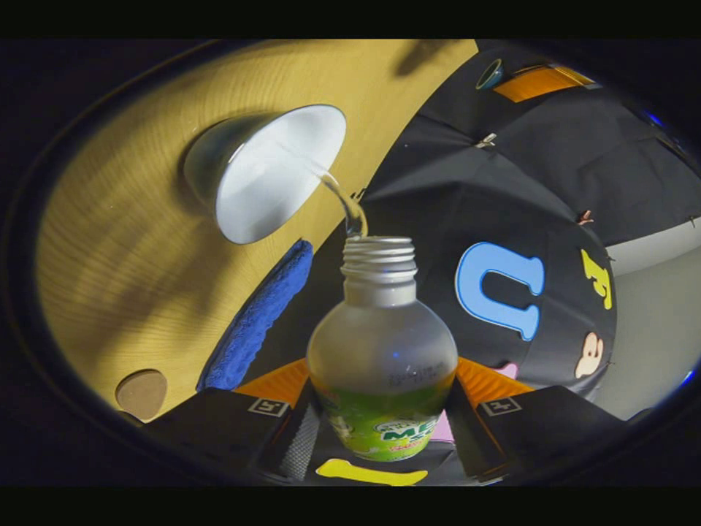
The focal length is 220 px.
Determine whether the surface at column 366, row 261 or the folded blue towel at column 257, row 318 is closer to the camera.
The surface at column 366, row 261
I need the actual distance from the folded blue towel at column 257, row 318 to the surface at column 455, row 360, not the on-screen one.
9.1 in
In three-dimensional space, how far apart are the surface at column 439, row 359 and the surface at column 407, row 405?
1.1 in
Where along the depth axis is the surface at column 407, row 405, counting from the camera?
2.8 in
Tell me by how much the surface at column 508, row 343 is farther from the camera than the surface at column 439, row 359.
12.7 in
What is the true 3D distance from the surface at column 508, row 343 to the surface at column 366, row 261?
21.2 in
Report the depth value at the surface at column 455, row 360.
3.4 in
